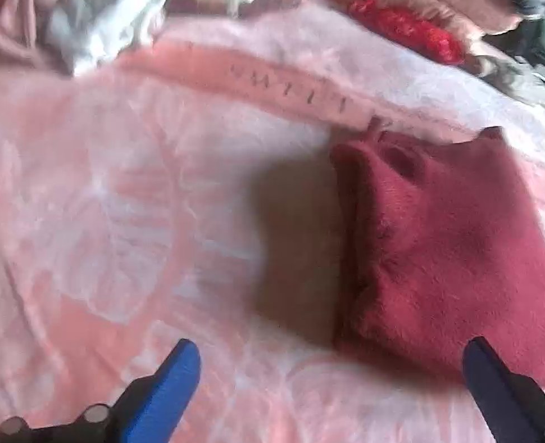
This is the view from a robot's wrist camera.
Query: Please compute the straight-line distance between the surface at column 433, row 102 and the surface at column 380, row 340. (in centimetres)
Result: About 46.1 centimetres apart.
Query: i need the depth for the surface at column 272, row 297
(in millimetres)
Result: 283 millimetres from the camera.
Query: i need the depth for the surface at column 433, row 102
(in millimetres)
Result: Approximately 526 millimetres.
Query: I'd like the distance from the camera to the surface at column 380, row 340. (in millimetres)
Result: Estimated at 233 millimetres.
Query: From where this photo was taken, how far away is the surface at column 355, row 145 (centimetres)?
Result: Roughly 33.6 centimetres.
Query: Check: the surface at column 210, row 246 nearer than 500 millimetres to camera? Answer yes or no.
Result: yes
